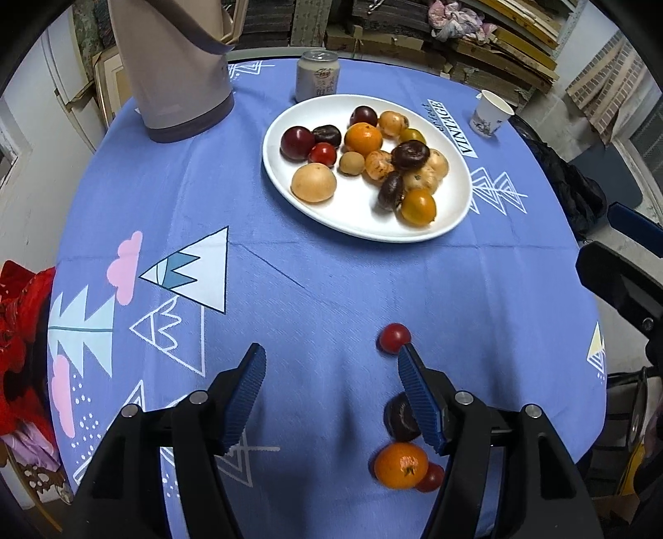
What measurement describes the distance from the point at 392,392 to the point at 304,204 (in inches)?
7.79

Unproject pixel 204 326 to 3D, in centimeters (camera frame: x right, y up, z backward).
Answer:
(-11.8, -4.0, -21.1)

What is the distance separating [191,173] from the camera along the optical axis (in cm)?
26.5

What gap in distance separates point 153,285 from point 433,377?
25.9 centimetres

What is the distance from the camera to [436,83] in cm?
42.9

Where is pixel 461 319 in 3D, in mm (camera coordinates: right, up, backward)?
(136, -39, -244)

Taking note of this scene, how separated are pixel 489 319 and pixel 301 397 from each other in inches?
8.56

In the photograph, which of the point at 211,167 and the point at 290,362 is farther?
the point at 211,167

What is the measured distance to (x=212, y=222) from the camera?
0.246 meters

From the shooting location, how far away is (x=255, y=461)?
17.6 centimetres

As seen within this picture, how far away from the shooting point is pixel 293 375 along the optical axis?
0.683 ft

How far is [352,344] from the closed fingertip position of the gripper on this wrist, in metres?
0.096

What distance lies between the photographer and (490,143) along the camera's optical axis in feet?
1.223

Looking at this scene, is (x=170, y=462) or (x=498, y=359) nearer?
(x=170, y=462)

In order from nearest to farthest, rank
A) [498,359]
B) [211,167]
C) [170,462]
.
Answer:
[170,462] → [498,359] → [211,167]

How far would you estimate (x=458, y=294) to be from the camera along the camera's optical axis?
253mm

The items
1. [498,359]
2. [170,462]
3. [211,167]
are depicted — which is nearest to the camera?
[170,462]

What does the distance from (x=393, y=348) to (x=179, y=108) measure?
39.6 cm

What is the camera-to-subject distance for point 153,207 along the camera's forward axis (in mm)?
244

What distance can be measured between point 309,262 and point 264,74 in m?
0.404

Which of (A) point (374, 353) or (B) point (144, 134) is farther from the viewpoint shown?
(B) point (144, 134)

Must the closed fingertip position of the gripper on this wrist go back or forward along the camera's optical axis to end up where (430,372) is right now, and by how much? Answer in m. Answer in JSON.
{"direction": "back", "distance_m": 0.040}

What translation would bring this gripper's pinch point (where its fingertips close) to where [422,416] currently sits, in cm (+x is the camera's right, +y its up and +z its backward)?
(3.3, -1.5, 5.0)

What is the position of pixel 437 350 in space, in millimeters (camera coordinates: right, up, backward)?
(103, -67, -231)

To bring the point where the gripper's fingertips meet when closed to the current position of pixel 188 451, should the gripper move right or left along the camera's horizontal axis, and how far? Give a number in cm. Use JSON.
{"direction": "left", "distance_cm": 3.9}

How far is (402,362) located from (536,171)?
550 millimetres

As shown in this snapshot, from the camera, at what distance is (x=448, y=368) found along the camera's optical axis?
0.225m
